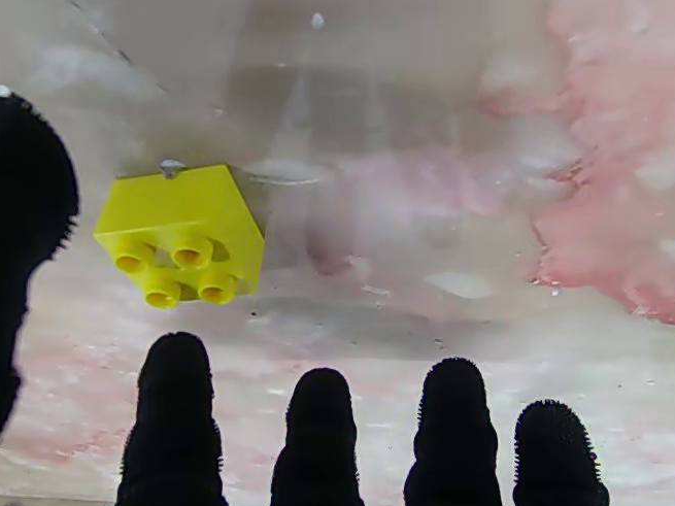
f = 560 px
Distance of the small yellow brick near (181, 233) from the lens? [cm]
Approximately 13.6 centimetres
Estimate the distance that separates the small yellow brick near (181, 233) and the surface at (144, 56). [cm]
Approximately 4.2 centimetres
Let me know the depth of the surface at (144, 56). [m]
Approximately 0.120 metres
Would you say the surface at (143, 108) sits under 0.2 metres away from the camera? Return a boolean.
True
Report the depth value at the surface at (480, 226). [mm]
Approximately 163 millimetres
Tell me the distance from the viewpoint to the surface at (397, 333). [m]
Approximately 0.212 metres
